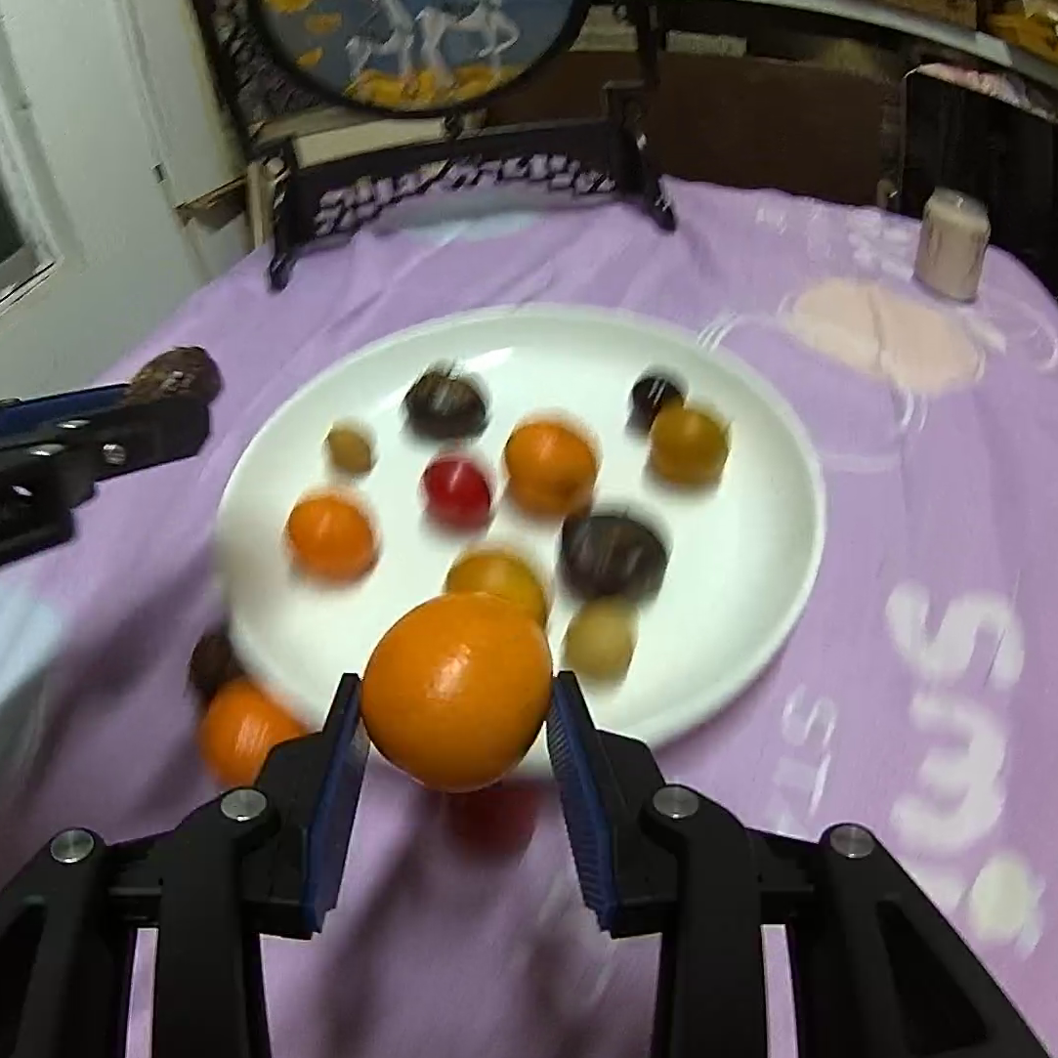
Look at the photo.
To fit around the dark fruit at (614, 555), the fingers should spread 4 cm.
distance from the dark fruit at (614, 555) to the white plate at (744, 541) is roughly 6 cm
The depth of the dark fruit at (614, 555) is 21 cm.
